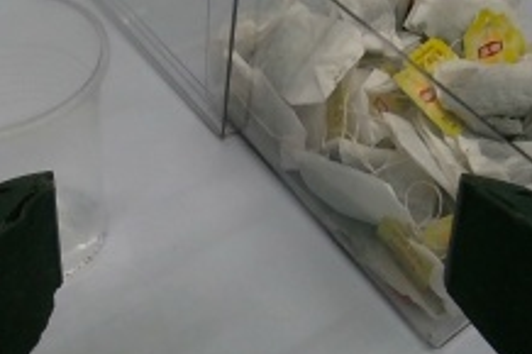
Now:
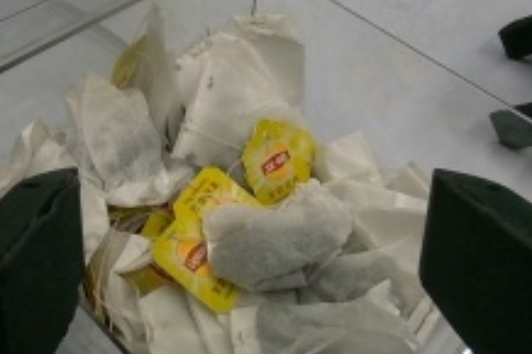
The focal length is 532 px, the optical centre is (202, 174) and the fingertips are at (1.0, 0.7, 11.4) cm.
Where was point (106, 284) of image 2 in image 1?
[355, 97]
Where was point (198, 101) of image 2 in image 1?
out of view
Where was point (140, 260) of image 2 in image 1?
[384, 86]
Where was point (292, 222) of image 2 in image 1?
[522, 72]
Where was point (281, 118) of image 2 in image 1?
[501, 12]
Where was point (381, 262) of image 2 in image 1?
out of view
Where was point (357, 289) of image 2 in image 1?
out of view
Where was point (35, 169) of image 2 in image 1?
[289, 19]
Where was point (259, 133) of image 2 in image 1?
[482, 19]
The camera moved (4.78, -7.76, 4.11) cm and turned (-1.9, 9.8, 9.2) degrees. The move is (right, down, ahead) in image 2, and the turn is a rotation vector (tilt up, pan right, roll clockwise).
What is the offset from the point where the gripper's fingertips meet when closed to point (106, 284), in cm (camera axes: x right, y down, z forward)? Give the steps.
In image 1: (355, 97)
Lens distortion: small
Without the rotation = (355, 97) rotated by (1.9, -9.8, -9.2) degrees = (246, 66)
Disparity in y = 66 - 284 = -218 px
Pixels from centre = 66 - 174 = -108 px
Depth = (focal length · move down - pixels from centre · move ahead) / disparity = (532 · (-7.76) - (-108) · 4.11) / (-218) = (-4128.32 - (-443.88)) / (-218) = -3684.44 / (-218) = 16.9 cm
Right of the camera = (x - centre x) · depth / focal length = (106 - 202) · 16.9 / 532 = -3.0 cm
Down from the camera = (y - centre y) · depth / focal length = (284 - 174) · 16.9 / 532 = 3.5 cm
Offset = (right, down, depth) - fingertips = (-3.0, 3.5, 16.9) - (1.0, 0.7, 11.4) = (-4.0, 2.8, 5.5) cm
Between the fingers? no
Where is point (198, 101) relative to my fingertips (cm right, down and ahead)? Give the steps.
In image 1: out of view, so can't triangulate
Depth ≈ 19.9 cm
Right of the camera = (x - centre x) · depth / focal length = (198 - 202) · 19.9 / 532 = -0.1 cm
Down from the camera = (y - centre y) · depth / focal length = (101 - 174) · 19.9 / 532 = -2.7 cm
Offset = (right, down, depth) - fingertips = (-0.1, -2.7, 19.9) - (1.0, 0.7, 11.4) = (-1.1, -3.4, 8.5) cm
Between the fingers? no
